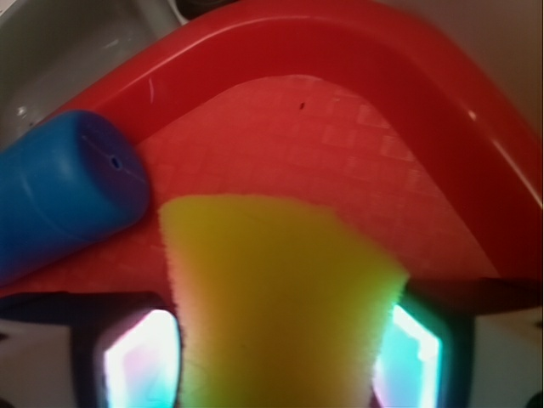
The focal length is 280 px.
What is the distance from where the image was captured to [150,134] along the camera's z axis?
10.5cm

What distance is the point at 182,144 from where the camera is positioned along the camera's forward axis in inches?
4.01

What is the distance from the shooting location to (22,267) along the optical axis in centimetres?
8.3
